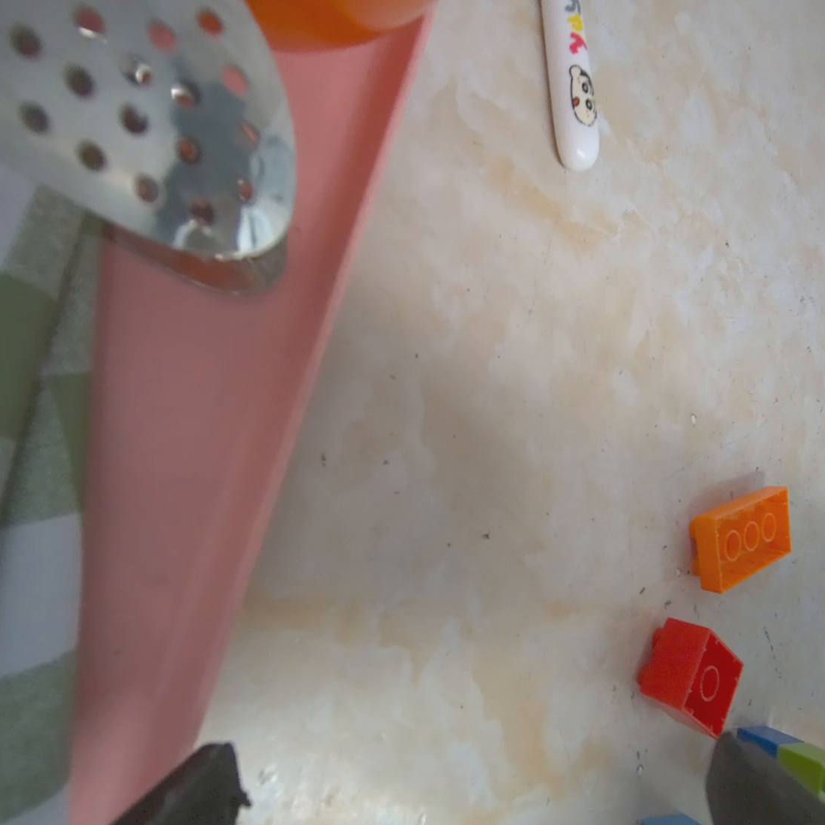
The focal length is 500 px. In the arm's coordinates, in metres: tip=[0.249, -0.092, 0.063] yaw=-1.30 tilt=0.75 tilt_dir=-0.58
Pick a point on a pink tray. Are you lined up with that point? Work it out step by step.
Pink tray: pixel (211, 436)
Spot straight below the gripper: (353, 671)
Error right in the picture ≈ -0.036 m
Error up in the picture ≈ 0.059 m
Picture right, in the arm's axes = (cos(yaw), sin(yaw)) = (cos(-1.30), sin(-1.30)) = (0.267, -0.964)
Picture up, in the arm's axes = (-sin(yaw), cos(yaw)) = (0.964, 0.267)
Move = error right * picture right + error up * picture up = -0.036 * (0.267, -0.964) + 0.059 * (0.964, 0.267) = (0.047, 0.050) m
Target = tip + move = (0.249, -0.092) + (0.047, 0.050) = (0.296, -0.042) m
Distance to move = sqrt(0.047^2 + 0.050^2) = 0.069 m
Lined up (within 0.02 m)? 0.069 >= 0.02, so no
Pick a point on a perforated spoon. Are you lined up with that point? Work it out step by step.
Perforated spoon: pixel (133, 118)
Spot straight below the gripper: (353, 671)
Error right in the picture ≈ -0.051 m
Error up in the picture ≈ 0.092 m
Picture right, in the arm's axes = (cos(yaw), sin(yaw)) = (cos(-1.30), sin(-1.30)) = (0.267, -0.964)
Picture up, in the arm's axes = (-sin(yaw), cos(yaw)) = (0.964, 0.267)
Move = error right * picture right + error up * picture up = -0.051 * (0.267, -0.964) + 0.092 * (0.964, 0.267) = (0.075, 0.074) m
Target = tip + move = (0.249, -0.092) + (0.075, 0.074) = (0.324, -0.018) m
Distance to move = sqrt(0.075^2 + 0.074^2) = 0.105 m
Lined up (within 0.02 m)? 0.105 >= 0.02, so no
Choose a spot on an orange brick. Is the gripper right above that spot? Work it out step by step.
Orange brick: pixel (741, 537)
Spot straight below the gripper: (353, 671)
Error right in the picture ≈ 0.178 m
Error up in the picture ≈ 0.023 m
Picture right, in the arm's axes = (cos(yaw), sin(yaw)) = (cos(-1.30), sin(-1.30)) = (0.267, -0.964)
Picture up, in the arm's axes = (-sin(yaw), cos(yaw)) = (0.964, 0.267)
Move = error right * picture right + error up * picture up = 0.178 * (0.267, -0.964) + 0.023 * (0.964, 0.267) = (0.070, -0.165) m
Target = tip + move = (0.249, -0.092) + (0.070, -0.165) = (0.319, -0.257) m
Distance to move = sqrt(0.070^2 + (-0.165)^2) = 0.179 m
Lined up (within 0.02 m)? 0.179 >= 0.02, so no
